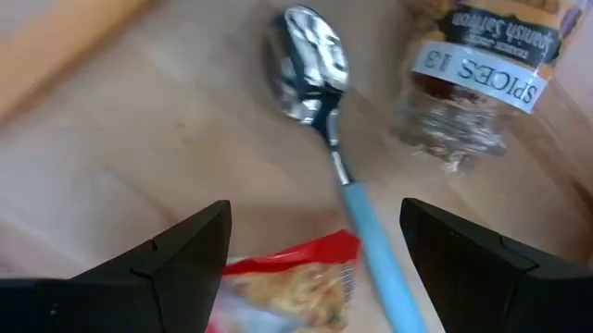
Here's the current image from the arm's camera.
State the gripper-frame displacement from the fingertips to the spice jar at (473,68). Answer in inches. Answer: 1.5 inches to the right, 2.0 inches up and 0.4 inches back
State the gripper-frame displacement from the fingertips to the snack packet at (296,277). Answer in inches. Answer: 0.4 inches to the left, 0.9 inches down and 0.2 inches back
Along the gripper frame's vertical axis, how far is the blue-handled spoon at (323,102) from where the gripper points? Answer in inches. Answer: 1.5 inches up
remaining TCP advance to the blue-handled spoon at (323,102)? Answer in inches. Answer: About 0.7 inches
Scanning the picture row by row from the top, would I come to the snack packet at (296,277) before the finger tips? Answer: No
